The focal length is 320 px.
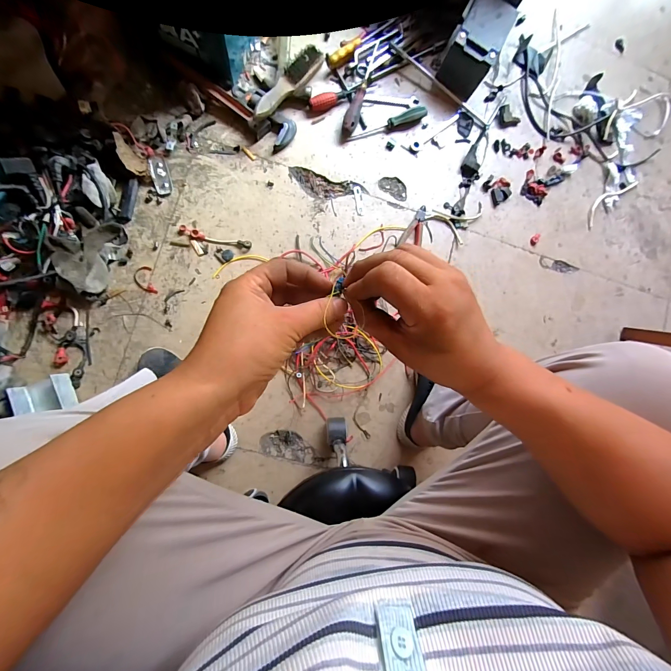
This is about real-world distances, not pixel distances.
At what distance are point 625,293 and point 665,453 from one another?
780mm

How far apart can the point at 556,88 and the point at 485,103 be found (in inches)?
7.73

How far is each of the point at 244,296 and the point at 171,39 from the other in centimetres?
71.9

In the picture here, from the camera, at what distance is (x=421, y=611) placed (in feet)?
0.61

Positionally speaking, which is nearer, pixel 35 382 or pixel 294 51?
pixel 35 382

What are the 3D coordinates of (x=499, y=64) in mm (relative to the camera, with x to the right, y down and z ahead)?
(404, -667, 796)

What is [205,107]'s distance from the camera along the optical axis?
0.67m

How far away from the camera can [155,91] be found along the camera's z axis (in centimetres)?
66.4

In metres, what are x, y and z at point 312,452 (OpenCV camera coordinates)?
(-0.048, 0.242, 0.669)

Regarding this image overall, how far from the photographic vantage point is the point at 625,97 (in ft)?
2.72

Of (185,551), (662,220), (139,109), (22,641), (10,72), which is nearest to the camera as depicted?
(22,641)

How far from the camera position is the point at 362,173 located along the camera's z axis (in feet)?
2.38

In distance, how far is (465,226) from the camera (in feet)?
2.45

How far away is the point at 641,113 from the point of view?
82.4 centimetres

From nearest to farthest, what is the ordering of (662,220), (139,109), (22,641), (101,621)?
(22,641) < (101,621) < (139,109) < (662,220)

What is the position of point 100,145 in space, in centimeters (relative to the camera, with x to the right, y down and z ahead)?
(-44.6, -35.9, 61.2)

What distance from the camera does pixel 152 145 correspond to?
0.65 metres

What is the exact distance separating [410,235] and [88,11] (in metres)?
0.70

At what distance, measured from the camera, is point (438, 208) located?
2.432 feet

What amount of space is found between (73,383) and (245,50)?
2.487ft

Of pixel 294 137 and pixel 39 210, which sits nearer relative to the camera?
pixel 39 210

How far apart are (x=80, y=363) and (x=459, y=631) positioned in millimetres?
708

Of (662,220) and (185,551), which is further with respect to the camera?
(662,220)
